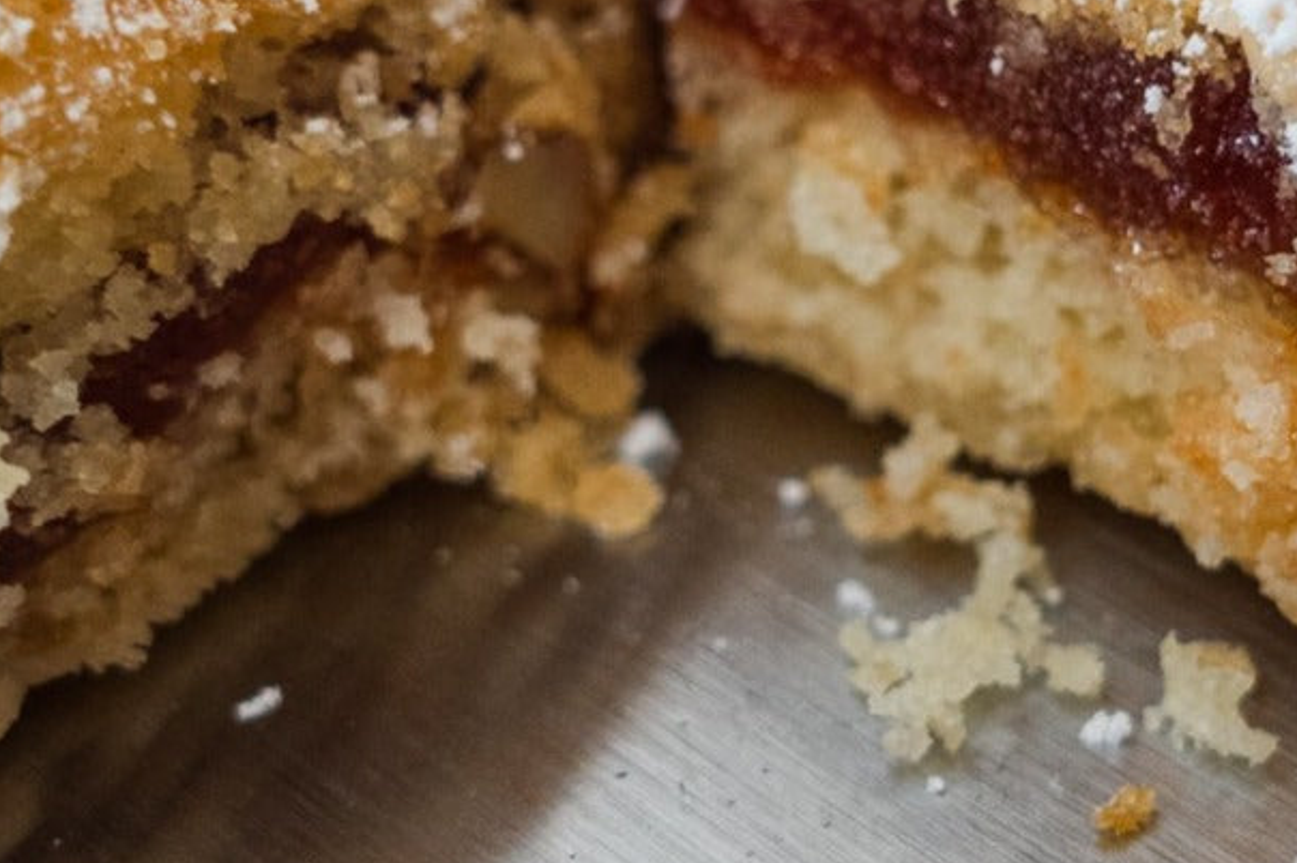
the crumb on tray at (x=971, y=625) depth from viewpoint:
12.2 centimetres
